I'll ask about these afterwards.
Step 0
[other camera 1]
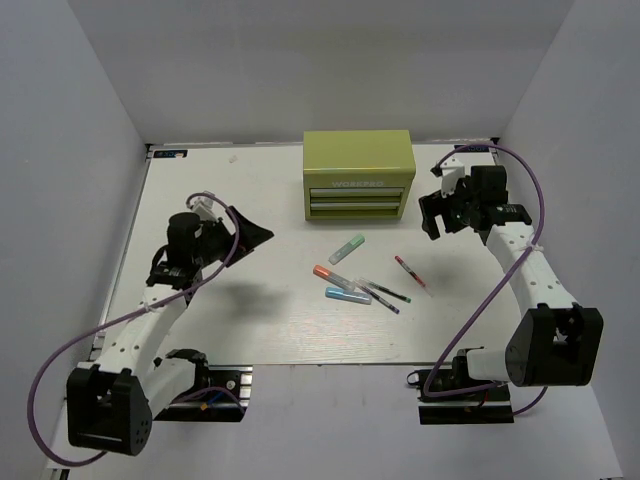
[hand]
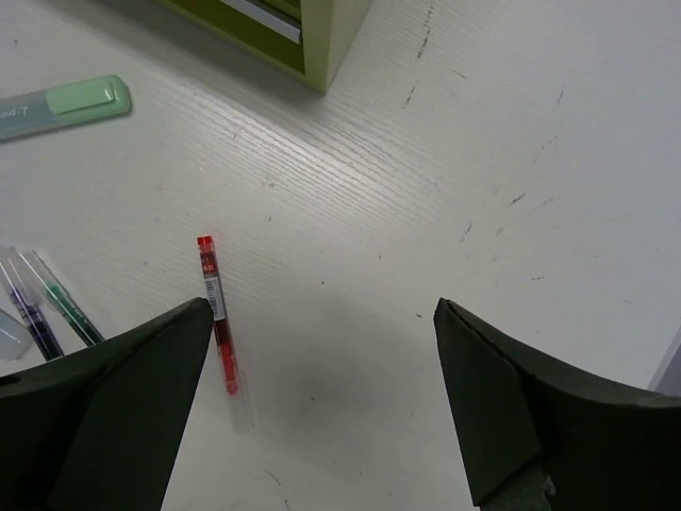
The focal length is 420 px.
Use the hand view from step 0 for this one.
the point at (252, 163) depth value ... 11.3 inches
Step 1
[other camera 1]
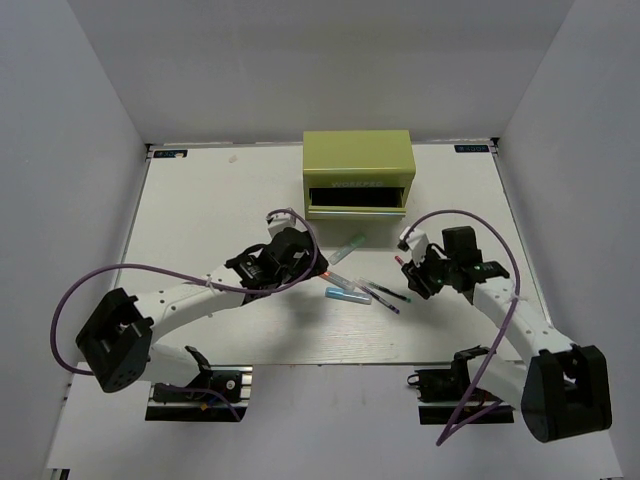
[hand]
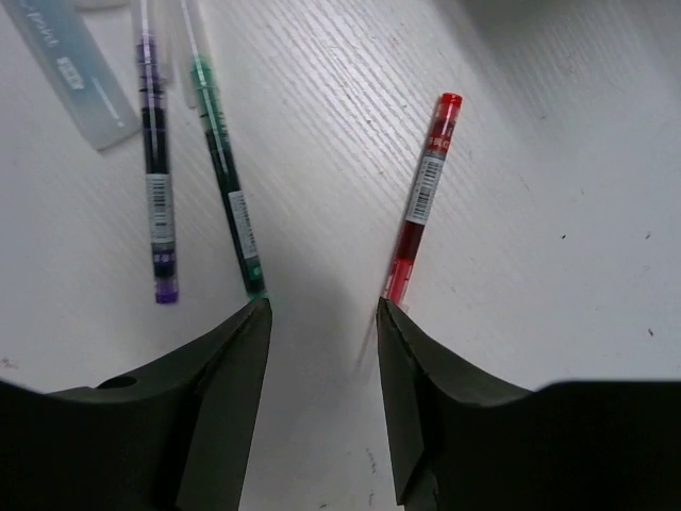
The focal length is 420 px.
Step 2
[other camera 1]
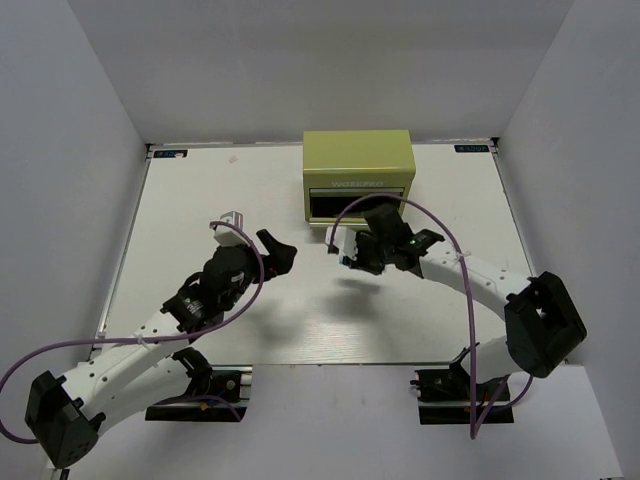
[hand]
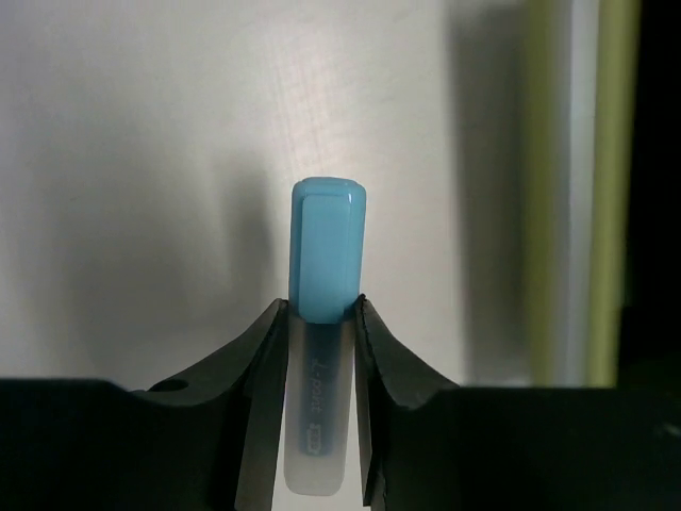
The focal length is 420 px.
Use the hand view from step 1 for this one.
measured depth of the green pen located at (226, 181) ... 7.1 inches
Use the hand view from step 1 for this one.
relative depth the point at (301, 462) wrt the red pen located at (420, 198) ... 1.2 inches
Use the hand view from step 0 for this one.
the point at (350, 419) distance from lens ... 12.2 inches
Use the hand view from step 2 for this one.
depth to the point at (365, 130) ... 8.3 inches
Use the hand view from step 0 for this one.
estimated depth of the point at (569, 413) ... 2.5 inches
